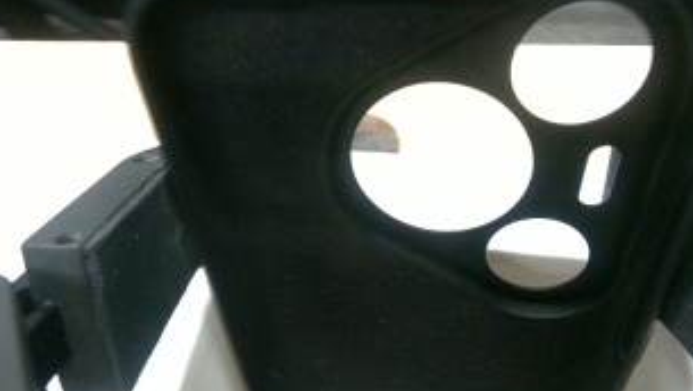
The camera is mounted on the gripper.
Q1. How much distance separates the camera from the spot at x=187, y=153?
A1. About 7.6 cm.

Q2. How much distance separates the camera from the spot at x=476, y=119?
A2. About 25.8 cm.

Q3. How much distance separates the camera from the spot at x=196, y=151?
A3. About 7.5 cm.

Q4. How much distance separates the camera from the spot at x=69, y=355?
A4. About 7.3 cm.

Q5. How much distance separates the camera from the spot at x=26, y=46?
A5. About 38.1 cm.

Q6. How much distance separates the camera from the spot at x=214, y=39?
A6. About 6.6 cm.

